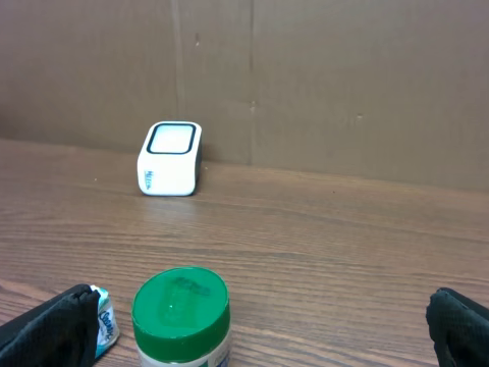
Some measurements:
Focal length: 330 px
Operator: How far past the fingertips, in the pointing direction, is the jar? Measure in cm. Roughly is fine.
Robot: 9cm more.
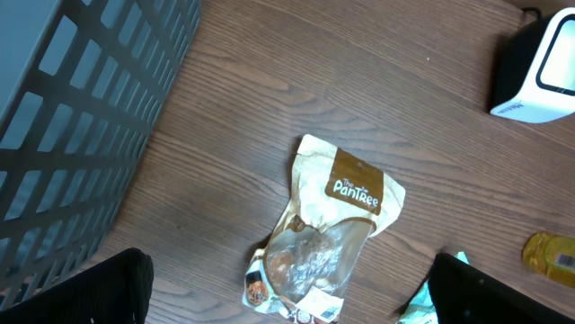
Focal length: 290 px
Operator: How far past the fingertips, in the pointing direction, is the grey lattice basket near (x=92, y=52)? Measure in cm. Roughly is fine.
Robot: 10cm more.
